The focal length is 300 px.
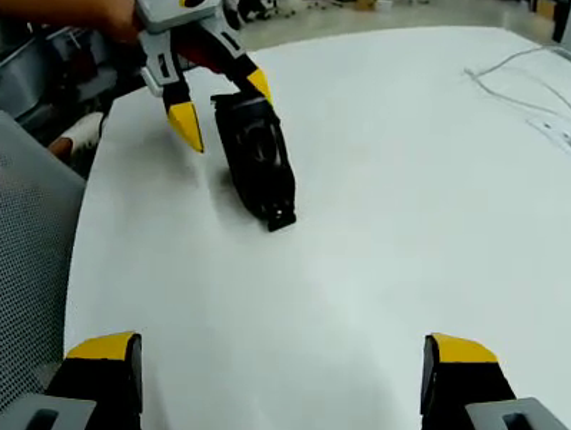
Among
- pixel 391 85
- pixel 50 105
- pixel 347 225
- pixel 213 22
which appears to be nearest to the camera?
pixel 347 225

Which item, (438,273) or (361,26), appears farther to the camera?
(361,26)

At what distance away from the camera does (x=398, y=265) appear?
203mm

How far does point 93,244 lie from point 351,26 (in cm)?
320.5

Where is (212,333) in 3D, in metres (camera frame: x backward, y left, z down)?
(-0.184, 0.047, 0.078)

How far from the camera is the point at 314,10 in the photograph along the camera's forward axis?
3.258 m

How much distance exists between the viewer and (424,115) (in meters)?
0.328

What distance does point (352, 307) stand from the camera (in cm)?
18.8

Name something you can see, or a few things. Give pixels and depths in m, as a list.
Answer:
- black hair clipper [254,156]: 0.208 m

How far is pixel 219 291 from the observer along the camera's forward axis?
205mm

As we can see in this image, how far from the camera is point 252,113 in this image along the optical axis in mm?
206

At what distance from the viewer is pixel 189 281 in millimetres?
212

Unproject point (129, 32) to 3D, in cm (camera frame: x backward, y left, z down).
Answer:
(-23.7, 16.0, -18.2)

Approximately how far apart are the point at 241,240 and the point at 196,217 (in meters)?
0.050

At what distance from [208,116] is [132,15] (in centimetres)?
17.1

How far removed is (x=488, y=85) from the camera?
38.0 centimetres

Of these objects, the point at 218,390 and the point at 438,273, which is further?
the point at 438,273

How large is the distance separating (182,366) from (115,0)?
13.81 inches
